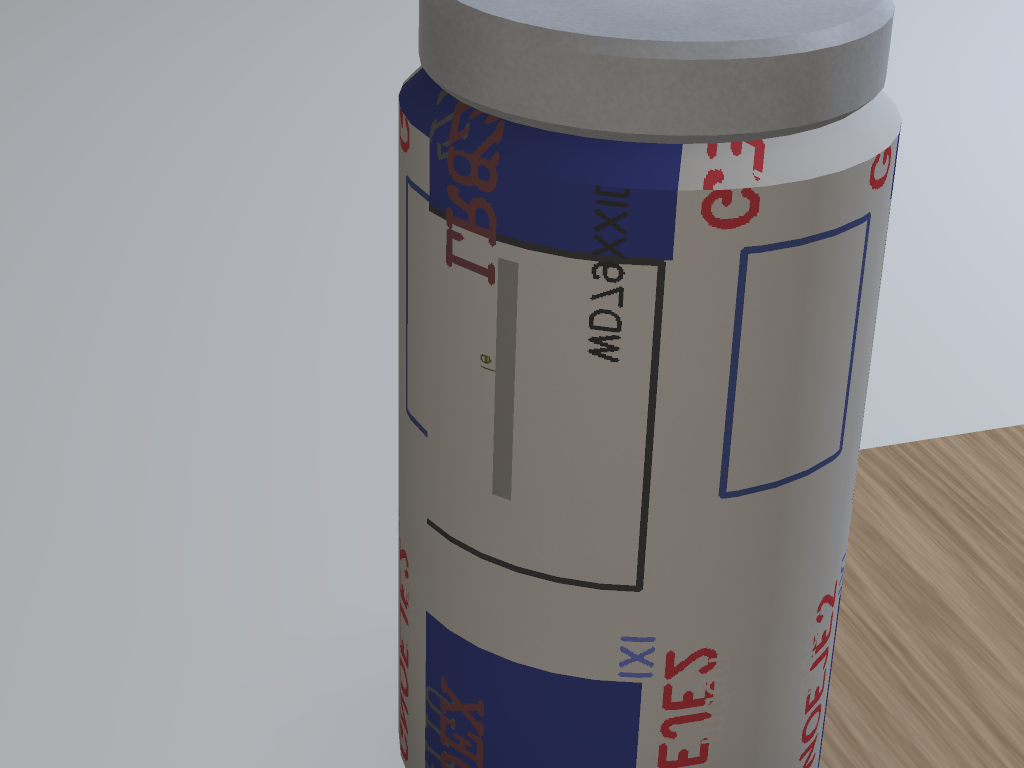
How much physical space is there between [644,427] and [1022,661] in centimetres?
15.0

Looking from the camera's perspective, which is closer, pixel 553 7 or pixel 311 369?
pixel 553 7

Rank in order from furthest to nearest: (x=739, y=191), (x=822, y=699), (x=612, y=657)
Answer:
(x=822, y=699), (x=612, y=657), (x=739, y=191)

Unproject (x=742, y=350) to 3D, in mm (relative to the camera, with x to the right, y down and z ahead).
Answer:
(34, -5, 275)

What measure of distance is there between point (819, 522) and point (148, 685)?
5.86 inches

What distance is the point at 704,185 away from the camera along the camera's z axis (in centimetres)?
26.2

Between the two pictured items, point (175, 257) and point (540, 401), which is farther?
point (175, 257)

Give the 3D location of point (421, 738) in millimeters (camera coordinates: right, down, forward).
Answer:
(-16, 63, 330)

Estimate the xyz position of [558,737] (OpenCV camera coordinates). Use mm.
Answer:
(8, 58, 307)

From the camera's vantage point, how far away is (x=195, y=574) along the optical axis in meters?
0.412

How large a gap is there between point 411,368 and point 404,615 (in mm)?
51

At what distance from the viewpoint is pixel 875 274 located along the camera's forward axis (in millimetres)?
292

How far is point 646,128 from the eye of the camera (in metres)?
0.261

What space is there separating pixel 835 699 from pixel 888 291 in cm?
21.3

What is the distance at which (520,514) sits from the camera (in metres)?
0.291

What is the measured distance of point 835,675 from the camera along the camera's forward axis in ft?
1.256

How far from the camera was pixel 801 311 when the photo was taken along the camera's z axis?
0.277 meters

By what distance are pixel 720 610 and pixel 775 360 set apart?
0.144 ft

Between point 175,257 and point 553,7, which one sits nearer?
point 553,7

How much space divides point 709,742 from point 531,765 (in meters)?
0.030

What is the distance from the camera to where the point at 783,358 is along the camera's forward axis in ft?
0.915

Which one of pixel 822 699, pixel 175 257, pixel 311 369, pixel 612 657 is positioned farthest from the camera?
pixel 175 257

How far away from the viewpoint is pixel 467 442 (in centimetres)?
29.2
